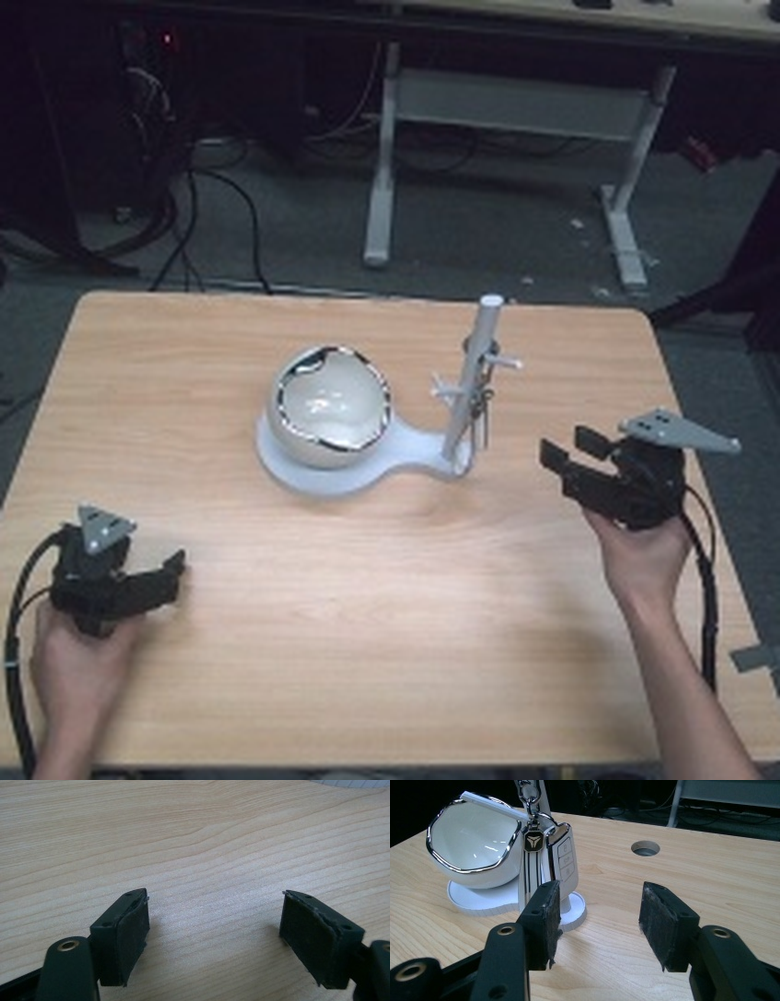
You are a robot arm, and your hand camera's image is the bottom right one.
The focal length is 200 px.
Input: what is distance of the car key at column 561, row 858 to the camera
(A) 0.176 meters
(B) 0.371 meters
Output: (A) 0.176 meters
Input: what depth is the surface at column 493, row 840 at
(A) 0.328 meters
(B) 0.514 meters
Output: (A) 0.328 meters
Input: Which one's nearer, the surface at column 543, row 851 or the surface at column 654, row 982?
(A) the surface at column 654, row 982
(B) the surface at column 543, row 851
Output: (B) the surface at column 543, row 851
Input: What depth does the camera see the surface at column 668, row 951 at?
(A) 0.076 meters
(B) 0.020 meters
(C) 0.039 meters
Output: (A) 0.076 meters
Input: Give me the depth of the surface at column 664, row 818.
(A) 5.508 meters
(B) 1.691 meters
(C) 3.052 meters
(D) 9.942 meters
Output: (B) 1.691 meters
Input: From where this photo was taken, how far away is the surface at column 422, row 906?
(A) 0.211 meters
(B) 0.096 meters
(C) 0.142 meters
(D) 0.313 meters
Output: (D) 0.313 meters
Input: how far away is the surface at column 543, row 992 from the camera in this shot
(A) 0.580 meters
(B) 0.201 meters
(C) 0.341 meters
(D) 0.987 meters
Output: (B) 0.201 meters
